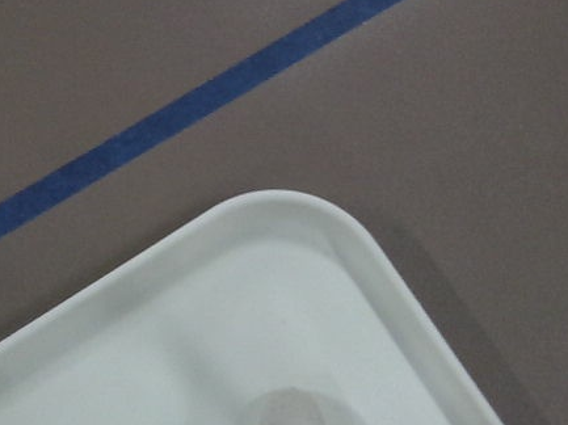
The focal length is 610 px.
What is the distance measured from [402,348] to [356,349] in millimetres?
13

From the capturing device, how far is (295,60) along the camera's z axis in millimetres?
197

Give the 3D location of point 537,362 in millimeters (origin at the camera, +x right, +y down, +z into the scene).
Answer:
(73, 43, 179)

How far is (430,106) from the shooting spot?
0.20 m

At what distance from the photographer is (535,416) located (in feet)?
0.58

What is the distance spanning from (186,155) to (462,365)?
10.3 centimetres

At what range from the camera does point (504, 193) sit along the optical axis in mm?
190

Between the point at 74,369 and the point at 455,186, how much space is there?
12.6 cm

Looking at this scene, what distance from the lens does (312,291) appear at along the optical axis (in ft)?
0.59

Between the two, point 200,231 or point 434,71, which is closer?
point 200,231

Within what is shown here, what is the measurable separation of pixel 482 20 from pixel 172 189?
113mm

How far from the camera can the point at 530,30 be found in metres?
0.20

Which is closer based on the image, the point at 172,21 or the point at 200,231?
the point at 200,231

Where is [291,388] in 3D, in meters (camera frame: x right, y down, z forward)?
(0.002, 0.051, 0.174)

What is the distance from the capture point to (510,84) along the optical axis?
0.20m

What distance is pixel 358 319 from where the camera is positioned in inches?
7.03

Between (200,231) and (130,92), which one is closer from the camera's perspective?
(200,231)

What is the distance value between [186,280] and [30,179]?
5.9cm

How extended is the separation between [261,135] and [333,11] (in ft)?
0.16

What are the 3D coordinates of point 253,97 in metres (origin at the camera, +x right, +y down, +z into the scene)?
(-0.010, -0.036, 0.194)

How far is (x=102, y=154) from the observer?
0.19m
